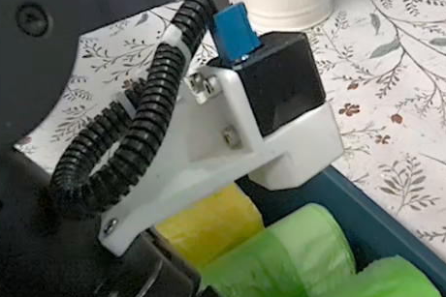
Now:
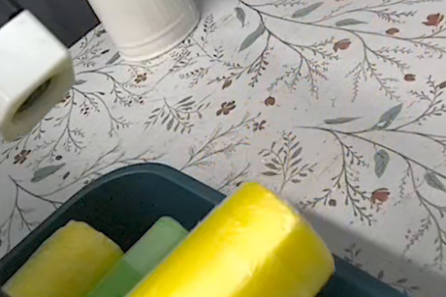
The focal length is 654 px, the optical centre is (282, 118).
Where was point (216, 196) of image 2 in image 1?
[368, 202]
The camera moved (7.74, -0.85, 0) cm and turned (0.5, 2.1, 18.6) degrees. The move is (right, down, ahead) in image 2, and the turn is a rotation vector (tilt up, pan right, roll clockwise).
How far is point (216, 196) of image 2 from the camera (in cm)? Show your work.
Same point in image 1: (368, 202)
Lens distortion: small, but non-square pixels can throw off triangulation
Depth ≈ 33.7 cm
